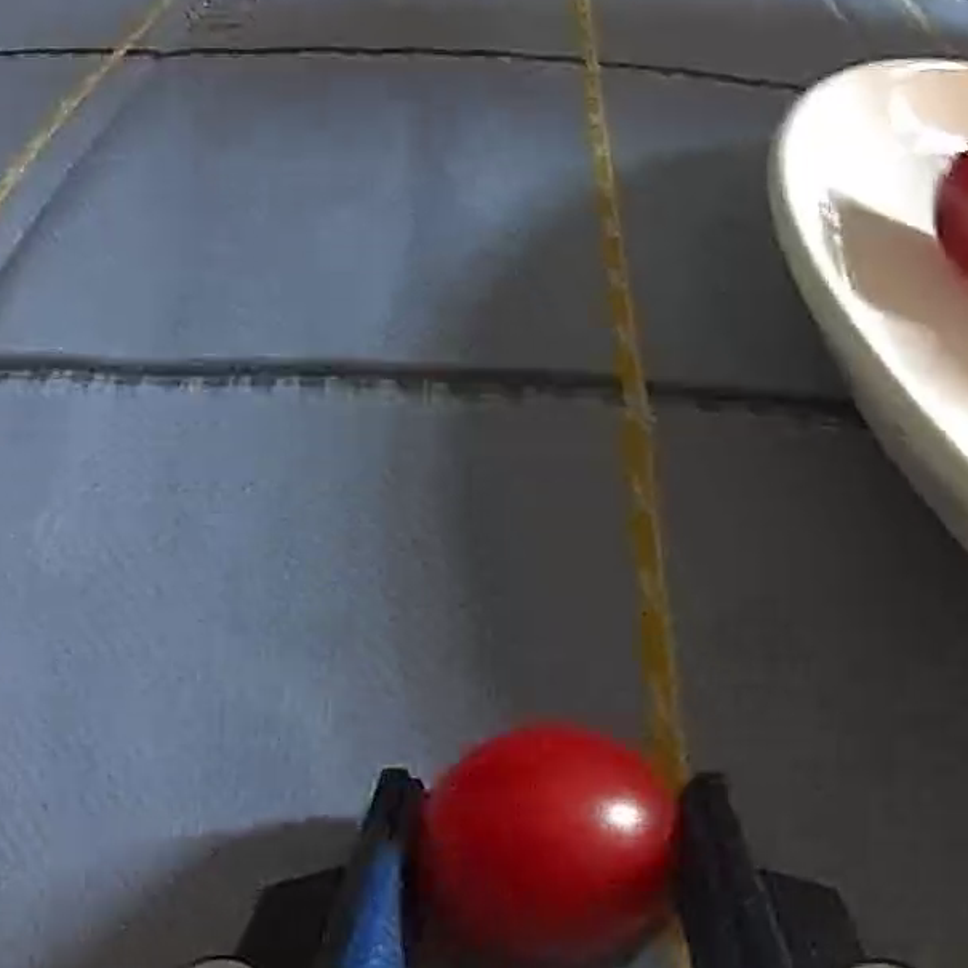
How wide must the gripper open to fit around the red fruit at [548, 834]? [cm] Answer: 2.8 cm.
